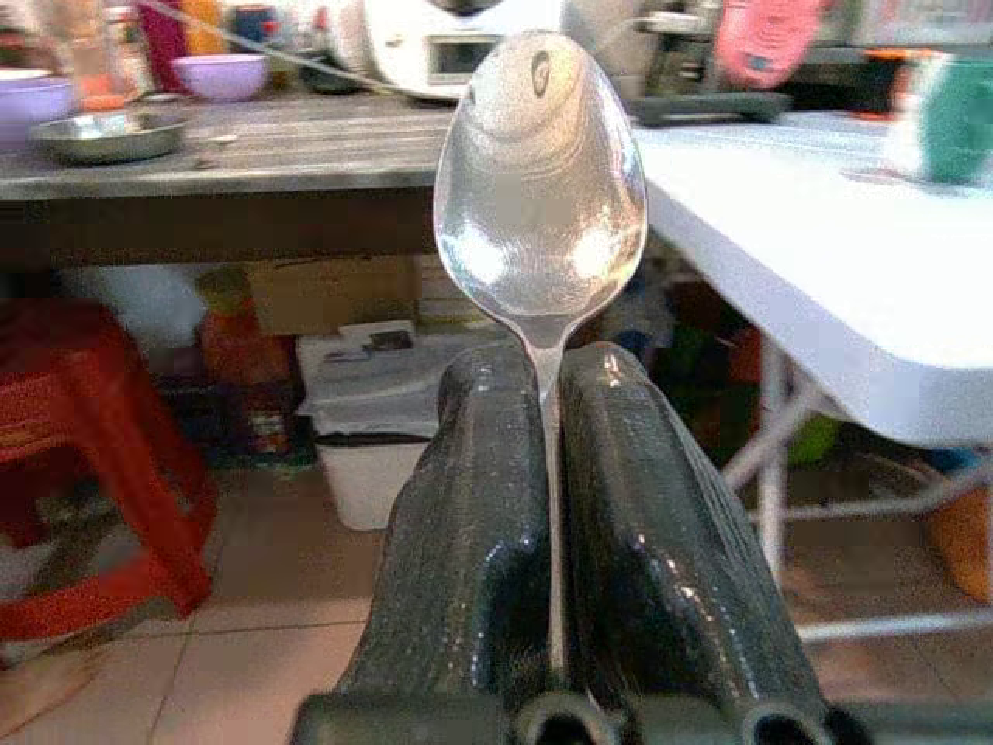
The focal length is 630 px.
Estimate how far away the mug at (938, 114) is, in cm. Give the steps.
Actual size ≈ 10.1 cm
Edges: (938, 53), (938, 180)
Size in pixels = 180 - 53 = 127 px
Distance from the camera = focal length · actual size / size in pixels = 630 · 10.1 / 127 = 50.1 cm
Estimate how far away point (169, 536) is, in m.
0.96
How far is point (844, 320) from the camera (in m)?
0.33
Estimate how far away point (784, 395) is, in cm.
77.3
